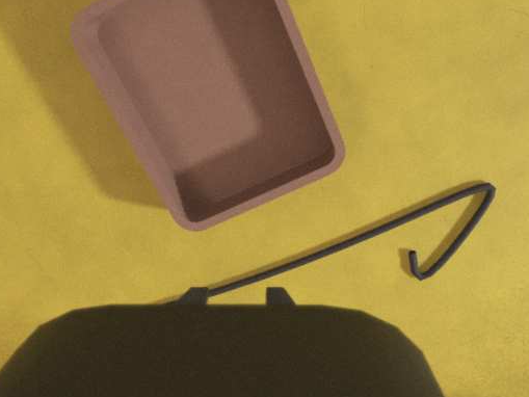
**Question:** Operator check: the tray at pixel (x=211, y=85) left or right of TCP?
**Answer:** Left.

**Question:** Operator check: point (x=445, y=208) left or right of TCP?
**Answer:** Right.

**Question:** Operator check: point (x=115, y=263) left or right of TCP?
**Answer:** Left.

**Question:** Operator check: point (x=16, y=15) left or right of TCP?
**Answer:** Left.

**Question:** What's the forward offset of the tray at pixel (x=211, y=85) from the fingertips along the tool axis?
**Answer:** 210mm.

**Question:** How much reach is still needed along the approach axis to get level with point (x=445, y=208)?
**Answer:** 216mm.

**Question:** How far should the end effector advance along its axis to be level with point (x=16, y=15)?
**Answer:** 211mm.

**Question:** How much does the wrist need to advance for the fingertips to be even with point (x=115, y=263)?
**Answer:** 216mm.

